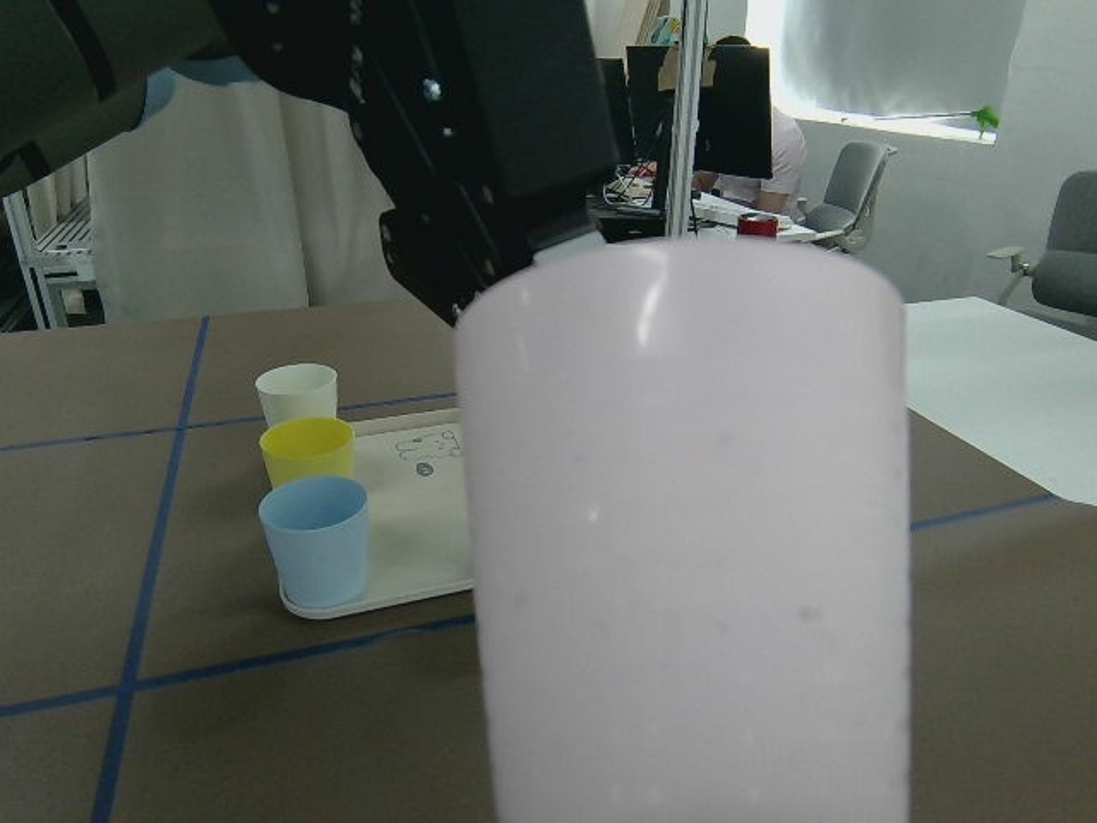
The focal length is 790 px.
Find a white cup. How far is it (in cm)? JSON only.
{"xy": [683, 407], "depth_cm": 12.8}
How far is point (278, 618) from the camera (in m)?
0.589
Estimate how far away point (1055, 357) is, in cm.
134.4
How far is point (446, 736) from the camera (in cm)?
49.0
